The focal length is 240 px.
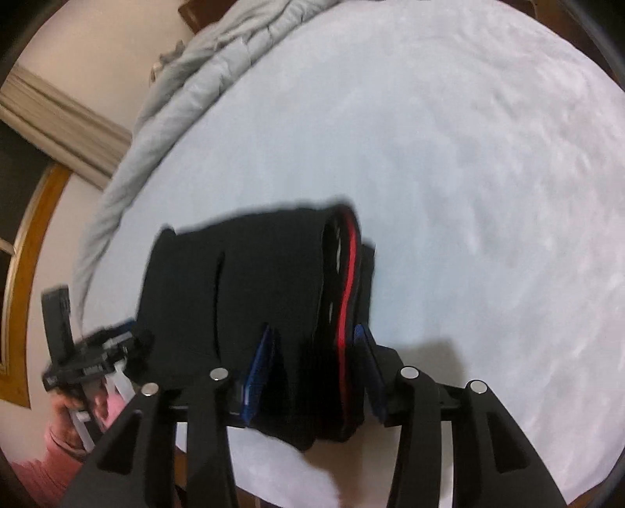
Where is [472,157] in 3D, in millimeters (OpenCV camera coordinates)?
(163, -107, 181)

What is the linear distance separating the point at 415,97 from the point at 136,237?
2.080 feet

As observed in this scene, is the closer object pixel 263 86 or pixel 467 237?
pixel 467 237

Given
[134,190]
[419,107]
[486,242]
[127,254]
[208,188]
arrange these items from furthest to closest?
[134,190]
[127,254]
[208,188]
[419,107]
[486,242]

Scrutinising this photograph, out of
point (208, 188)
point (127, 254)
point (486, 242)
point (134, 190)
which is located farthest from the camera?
point (134, 190)

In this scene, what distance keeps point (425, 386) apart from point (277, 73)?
26.95 inches

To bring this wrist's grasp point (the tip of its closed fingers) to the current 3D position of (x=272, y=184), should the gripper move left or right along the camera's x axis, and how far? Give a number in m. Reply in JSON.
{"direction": "left", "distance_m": 0.049}

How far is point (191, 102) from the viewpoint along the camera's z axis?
21.14 inches

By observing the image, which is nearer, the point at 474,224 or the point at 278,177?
the point at 474,224

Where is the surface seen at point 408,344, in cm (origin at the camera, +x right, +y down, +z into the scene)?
(7.4, 6.0, 16.1)

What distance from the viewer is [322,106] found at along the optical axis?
320mm

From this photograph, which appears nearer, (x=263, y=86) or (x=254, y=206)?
(x=254, y=206)

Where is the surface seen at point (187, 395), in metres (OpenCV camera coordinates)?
(-0.041, 0.044, 0.064)

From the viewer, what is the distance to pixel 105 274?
515 millimetres

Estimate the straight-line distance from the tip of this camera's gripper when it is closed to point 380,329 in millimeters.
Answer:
72

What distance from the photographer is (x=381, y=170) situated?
0.227 metres

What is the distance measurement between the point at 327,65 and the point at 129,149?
2.220 feet

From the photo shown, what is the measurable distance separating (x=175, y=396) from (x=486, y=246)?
21.6 centimetres

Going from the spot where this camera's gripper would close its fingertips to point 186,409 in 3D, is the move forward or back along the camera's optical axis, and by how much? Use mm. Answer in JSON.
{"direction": "back", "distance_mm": 70}

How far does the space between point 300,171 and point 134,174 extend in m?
0.597

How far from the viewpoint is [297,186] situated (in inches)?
10.78

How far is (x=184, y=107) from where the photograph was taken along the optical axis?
1.752 feet

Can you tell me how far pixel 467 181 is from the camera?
0.178 metres

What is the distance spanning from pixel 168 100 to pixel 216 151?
64.0 cm

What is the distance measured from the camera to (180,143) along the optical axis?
58.4 centimetres

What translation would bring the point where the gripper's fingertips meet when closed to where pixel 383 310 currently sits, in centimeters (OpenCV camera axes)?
(5.6, 0.0, 4.9)

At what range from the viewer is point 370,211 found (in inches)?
8.53
